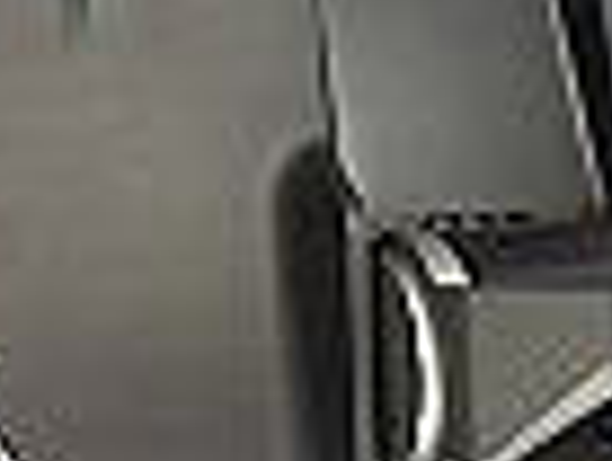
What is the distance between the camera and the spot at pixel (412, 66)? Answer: 49.8 centimeters
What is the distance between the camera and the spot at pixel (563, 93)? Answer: 52.1 centimeters
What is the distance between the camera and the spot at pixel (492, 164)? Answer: 49.7 centimeters
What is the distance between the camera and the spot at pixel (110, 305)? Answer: 39.9 centimeters
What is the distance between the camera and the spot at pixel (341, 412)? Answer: 40.3 centimeters
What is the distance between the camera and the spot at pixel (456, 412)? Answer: 34.3 centimeters
